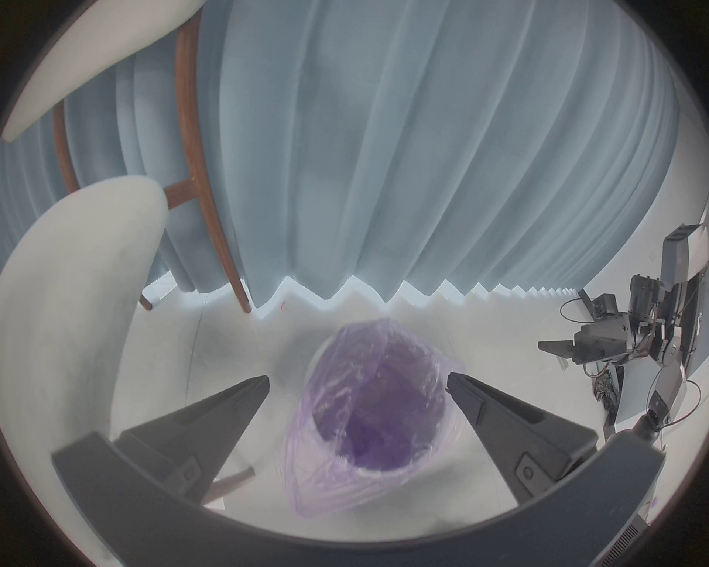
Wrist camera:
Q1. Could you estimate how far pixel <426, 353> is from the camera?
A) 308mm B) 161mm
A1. A) 308mm

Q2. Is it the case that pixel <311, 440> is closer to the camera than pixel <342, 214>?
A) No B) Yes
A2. B) Yes

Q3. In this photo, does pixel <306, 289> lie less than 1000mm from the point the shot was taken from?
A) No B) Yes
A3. B) Yes

